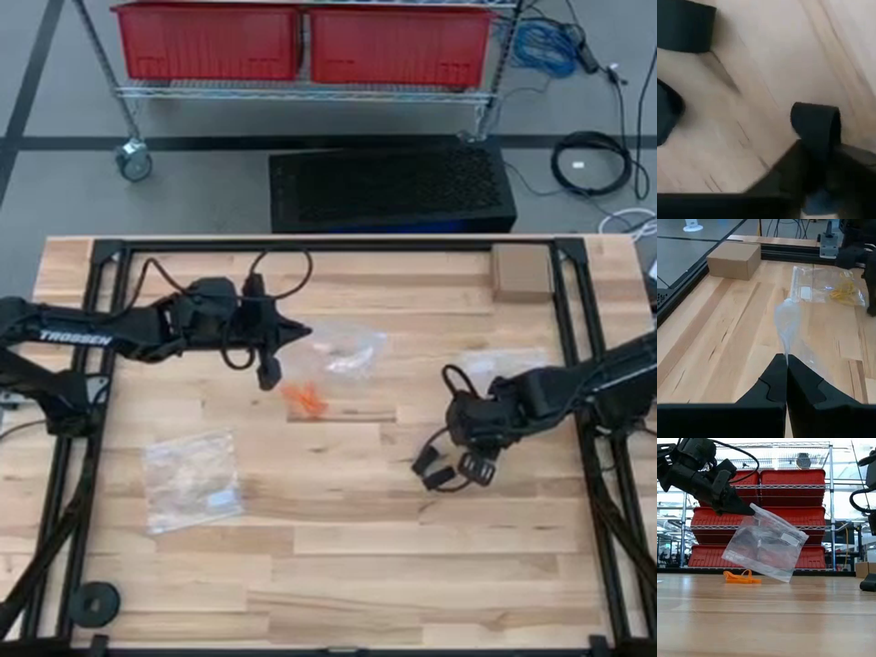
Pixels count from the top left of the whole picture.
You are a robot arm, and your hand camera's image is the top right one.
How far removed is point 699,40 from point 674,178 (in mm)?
80

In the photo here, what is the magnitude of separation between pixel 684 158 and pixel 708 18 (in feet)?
0.248

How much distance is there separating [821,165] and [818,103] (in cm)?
3.3

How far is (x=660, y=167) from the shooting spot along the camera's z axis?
0.131 meters

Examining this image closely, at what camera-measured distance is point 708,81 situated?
116mm

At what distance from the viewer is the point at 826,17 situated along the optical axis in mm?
98

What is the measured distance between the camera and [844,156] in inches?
2.74

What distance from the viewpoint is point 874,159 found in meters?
0.062

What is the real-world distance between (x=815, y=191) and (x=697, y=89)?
78mm

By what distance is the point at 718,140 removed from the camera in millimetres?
121

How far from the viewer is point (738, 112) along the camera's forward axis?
11.5cm

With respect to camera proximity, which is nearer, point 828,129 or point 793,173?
point 793,173

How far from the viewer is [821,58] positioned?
102 millimetres

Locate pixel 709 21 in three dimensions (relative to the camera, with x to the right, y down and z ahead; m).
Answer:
(-0.024, -0.038, 0.097)

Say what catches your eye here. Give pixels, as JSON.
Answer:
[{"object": "single black band", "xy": [817, 125]}]

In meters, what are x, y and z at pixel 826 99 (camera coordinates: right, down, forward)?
(0.030, -0.005, 0.105)

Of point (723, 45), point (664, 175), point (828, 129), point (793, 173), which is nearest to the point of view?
point (793, 173)

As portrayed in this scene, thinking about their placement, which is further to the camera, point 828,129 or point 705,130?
point 705,130
